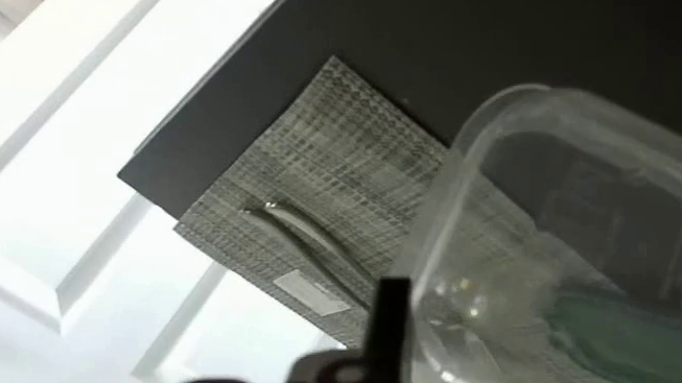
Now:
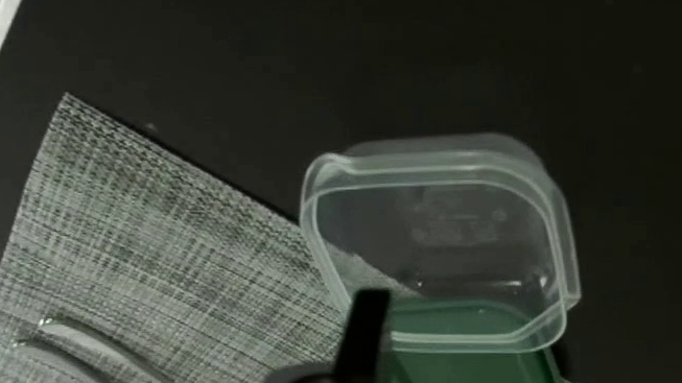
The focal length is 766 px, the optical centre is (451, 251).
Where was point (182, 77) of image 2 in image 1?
[446, 77]
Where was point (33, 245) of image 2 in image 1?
[274, 153]
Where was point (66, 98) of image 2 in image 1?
[332, 61]
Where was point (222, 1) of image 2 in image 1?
[507, 33]
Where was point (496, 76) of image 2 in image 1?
out of view
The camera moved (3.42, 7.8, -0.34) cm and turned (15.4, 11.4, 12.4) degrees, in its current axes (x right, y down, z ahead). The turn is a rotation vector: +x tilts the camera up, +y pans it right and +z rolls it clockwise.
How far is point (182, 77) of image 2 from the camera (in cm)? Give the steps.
In image 1: (446, 77)
Lens distortion: small
Without the rotation = (446, 77) rotated by (-15.4, -11.4, -12.4) degrees = (278, 305)
Shift in y = 305 − 77 = 228 px
Pixels from centre = 305 − 251 = 54 px
Depth = (focal length × move down − pixels from centre × move ahead) / shift = (766 × 7.8 − 54 × (-0.34)) / 228 = (5974.8 − (-18.36)) / 228 = 5993.16 / 228 = 26.3 cm
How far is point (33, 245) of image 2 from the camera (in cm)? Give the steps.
In image 1: (274, 153)
Lens distortion: small
Without the rotation = (274, 153) rotated by (-15.4, -11.4, -12.4) degrees = (106, 421)
Shift in y = 421 − 245 = 176 px
Pixels from centre = 421 − 251 = 170 px
Depth = (focal length × move down − pixels from centre × move ahead) / shift = (766 × 7.8 − 170 × (-0.34)) / 176 = (5974.8 − (-57.8)) / 176 = 6032.6 / 176 = 34.3 cm
